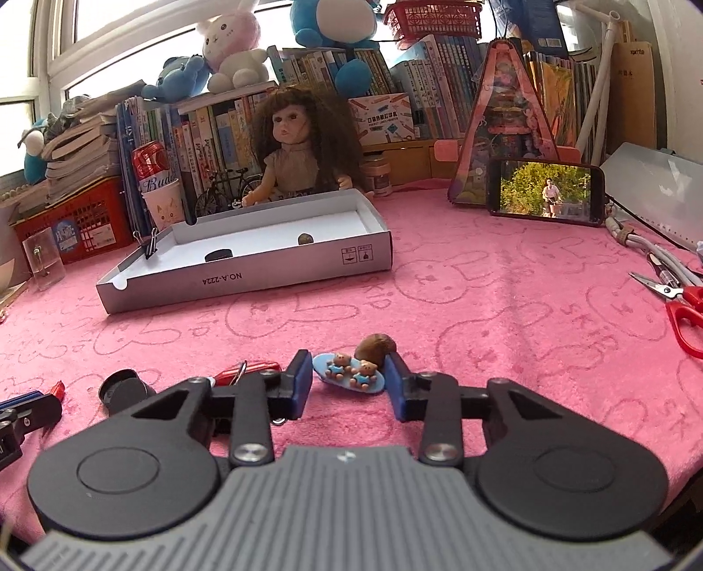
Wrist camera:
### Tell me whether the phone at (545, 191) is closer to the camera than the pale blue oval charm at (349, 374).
no

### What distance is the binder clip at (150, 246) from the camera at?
38.5 cm

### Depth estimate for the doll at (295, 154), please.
50.9 cm

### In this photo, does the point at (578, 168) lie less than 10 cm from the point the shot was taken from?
no

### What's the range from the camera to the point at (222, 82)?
55.3 cm

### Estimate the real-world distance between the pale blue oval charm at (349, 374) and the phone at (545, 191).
36.8 cm

